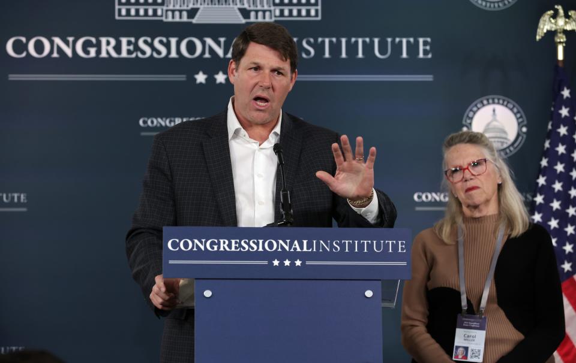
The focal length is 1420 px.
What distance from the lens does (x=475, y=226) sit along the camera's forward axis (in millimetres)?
6512

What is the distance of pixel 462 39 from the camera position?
8844mm

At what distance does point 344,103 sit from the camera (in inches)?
345

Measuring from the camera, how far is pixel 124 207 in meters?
8.55

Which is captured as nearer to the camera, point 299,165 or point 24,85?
point 299,165

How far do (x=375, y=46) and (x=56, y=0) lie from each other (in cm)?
199

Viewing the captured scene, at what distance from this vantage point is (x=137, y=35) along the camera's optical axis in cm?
873

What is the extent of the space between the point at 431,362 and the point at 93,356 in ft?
9.92

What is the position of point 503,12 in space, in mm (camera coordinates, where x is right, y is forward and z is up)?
(1350, 8867, 1061)

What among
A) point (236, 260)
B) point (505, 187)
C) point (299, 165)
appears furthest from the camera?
point (505, 187)

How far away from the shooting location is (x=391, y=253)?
361 cm

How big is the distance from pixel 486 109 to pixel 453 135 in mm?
2056

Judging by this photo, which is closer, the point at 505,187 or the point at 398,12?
the point at 505,187

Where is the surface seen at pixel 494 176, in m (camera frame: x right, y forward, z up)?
(0.96, 6.59, 0.02)

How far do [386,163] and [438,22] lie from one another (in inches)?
37.4

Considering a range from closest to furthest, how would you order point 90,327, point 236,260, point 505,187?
point 236,260 → point 505,187 → point 90,327

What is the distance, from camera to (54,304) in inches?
333

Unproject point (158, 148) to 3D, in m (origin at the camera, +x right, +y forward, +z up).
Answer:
(-0.46, 5.09, 0.12)

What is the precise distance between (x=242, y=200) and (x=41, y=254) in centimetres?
381

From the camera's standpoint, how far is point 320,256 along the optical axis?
3594 millimetres

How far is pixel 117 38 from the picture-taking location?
8.72 metres

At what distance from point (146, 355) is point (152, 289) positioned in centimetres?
438

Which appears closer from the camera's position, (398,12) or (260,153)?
(260,153)
